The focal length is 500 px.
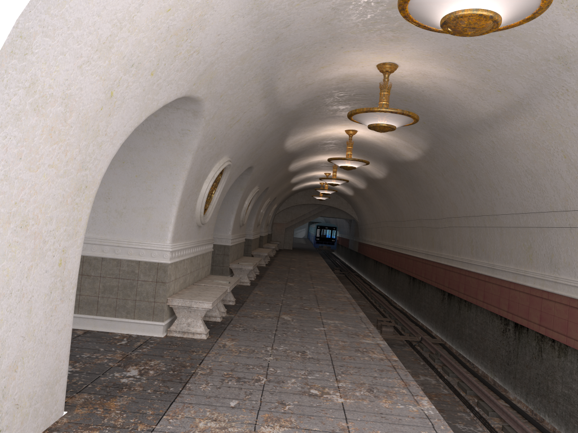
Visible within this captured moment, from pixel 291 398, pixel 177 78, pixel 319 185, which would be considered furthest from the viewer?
pixel 319 185

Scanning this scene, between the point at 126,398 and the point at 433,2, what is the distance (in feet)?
12.9

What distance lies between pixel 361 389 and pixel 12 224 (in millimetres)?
3714

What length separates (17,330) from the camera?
3106 mm

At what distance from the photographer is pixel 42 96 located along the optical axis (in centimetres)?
278

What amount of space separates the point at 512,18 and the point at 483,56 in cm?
278

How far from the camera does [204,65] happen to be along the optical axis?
462cm

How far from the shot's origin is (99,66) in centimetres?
316

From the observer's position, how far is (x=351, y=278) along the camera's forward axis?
27.7m

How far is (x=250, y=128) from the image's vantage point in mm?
8087

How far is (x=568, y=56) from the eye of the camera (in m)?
5.10

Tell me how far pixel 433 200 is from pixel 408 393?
8.93 meters

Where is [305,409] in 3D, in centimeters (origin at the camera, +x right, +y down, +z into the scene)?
(14, 172, 447)

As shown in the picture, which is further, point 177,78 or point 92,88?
point 177,78

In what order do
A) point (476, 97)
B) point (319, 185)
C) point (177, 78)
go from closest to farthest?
point (177, 78) → point (476, 97) → point (319, 185)

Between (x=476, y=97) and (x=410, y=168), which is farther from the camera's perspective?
(x=410, y=168)

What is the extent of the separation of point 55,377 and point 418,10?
146 inches

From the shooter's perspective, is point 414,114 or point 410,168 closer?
point 414,114

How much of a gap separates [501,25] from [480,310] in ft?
27.4

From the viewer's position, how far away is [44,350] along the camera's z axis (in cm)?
347

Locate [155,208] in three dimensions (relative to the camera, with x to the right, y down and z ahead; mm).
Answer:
(-1766, -101, 6623)

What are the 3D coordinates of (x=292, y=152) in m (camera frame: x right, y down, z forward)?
(0.08, -1.73, 13.55)

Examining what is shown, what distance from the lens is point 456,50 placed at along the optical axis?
6132mm
